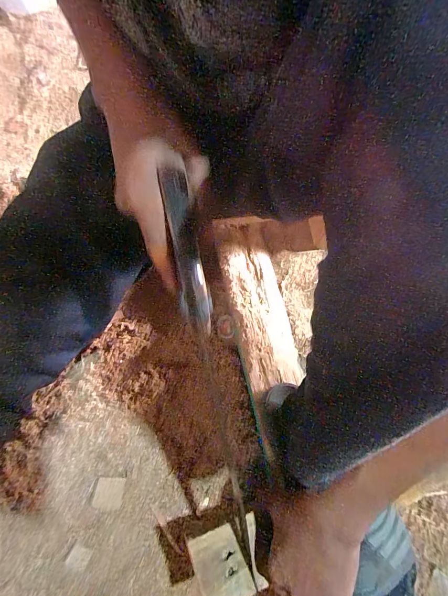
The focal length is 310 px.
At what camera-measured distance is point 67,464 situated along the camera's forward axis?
1.487 ft

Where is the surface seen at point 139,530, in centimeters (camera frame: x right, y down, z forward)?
(-11.7, 32.1, 42.2)

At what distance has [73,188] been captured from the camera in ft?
1.280

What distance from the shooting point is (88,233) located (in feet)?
1.360

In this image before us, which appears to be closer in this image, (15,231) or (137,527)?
(15,231)

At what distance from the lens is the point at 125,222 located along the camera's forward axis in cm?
44.2

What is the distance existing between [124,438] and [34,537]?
158mm

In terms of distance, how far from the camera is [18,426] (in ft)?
1.516

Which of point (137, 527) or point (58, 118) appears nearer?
point (137, 527)

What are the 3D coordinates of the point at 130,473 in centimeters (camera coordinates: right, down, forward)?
(-13.7, 25.8, 44.9)

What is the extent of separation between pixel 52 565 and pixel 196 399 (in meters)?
0.274

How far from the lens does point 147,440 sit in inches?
18.52

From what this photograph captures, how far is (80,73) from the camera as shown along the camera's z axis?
80.8 centimetres

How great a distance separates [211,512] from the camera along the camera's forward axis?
0.416 meters

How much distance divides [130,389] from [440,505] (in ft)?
1.582

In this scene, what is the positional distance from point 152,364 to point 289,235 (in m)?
0.348

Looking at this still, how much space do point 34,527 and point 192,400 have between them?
265mm

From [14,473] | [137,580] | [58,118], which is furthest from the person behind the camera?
[58,118]

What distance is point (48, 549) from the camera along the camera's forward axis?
407 millimetres

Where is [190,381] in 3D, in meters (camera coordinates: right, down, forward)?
(-0.055, 0.136, 0.502)

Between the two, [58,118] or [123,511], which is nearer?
[123,511]

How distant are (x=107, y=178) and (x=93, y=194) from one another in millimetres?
29

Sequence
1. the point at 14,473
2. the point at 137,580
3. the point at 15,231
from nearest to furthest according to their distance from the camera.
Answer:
the point at 15,231
the point at 137,580
the point at 14,473
